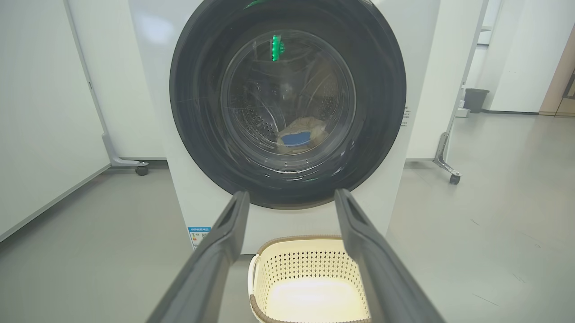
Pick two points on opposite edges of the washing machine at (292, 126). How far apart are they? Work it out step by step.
True size ≈ 56.3 cm
Opposite edges: (161, 126), (412, 126)
Size in the image = 412 - 161 = 251 px
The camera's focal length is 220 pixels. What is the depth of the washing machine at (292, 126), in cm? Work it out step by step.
Depth = focal length · true size / size in the image = 220 · 56.3 / 251 = 49.3 cm
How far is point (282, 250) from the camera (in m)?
0.56
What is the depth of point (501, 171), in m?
1.27
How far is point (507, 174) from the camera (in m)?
1.23
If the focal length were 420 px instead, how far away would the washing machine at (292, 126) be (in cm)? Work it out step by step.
Depth = focal length · true size / size in the image = 420 · 56.3 / 251 = 94.2 cm
